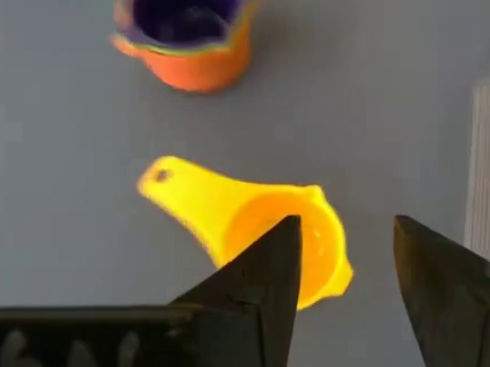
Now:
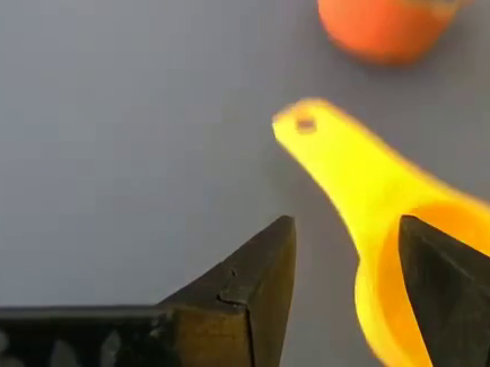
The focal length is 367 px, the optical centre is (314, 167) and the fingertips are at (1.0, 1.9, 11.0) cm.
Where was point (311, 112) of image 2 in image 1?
[164, 166]
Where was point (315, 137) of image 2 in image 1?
[166, 184]
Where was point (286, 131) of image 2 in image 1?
[148, 186]
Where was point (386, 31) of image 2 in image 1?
[204, 74]
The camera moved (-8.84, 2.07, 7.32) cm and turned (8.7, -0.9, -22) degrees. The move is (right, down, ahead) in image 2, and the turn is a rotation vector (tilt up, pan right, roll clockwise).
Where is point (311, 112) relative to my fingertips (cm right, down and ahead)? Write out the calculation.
Same point in image 1: (164, 166)
Lens distortion: small
Without the rotation = (164, 166) rotated by (-8.7, 0.9, 22) degrees = (171, 166)
Disparity in x = 171 − 311 = -140 px
Pixels from centre = 171 − 314 = -143 px
Depth = (focal length × move right − pixels from centre × move ahead) / disparity = (367 × (-8.84) − (-143) × 7.32) / (-140) = (-3244.28 − (-1046.76)) / (-140) = -2197.52 / (-140) = 15.7 cm
Right of the camera = (x − centre x) × depth / focal length = (311 − 314) × 15.7 / 367 = -0.1 cm
Down from the camera = (y − centre y) × depth / focal length = (112 − 167) × 15.7 / 367 = -2.4 cm
From the fingertips = (right, down, depth) − fingertips = (-0.1, -2.4, 15.7) − (1.0, 1.9, 11.0) = (-1.1, -4.3, 4.7) cm
Would the fingertips close on that exact spot? no
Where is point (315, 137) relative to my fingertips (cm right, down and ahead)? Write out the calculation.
Same point in image 1: (166, 184)
Lens distortion: small
Without the rotation = (166, 184) rotated by (-8.7, 0.9, 22) degrees = (165, 183)
Disparity in x = 165 − 315 = -150 px
Pixels from centre = 165 − 314 = -149 px
Depth = (focal length × move right − pixels from centre × move ahead) / disparity = (367 × (-8.84) − (-149) × 7.32) / (-150) = (-3244.28 − (-1090.68)) / (-150) = -2153.6 / (-150) = 14.4 cm
Right of the camera = (x − centre x) × depth / focal length = (315 − 314) × 14.4 / 367 = 0.0 cm
Down from the camera = (y − centre y) × depth / focal length = (137 − 167) × 14.4 / 367 = -1.2 cm
From the fingertips = (right, down, depth) − fingertips = (0.0, -1.2, 14.4) − (1.0, 1.9, 11.0) = (-1.0, -3.1, 3.4) cm
Would the fingertips close on that exact spot? no
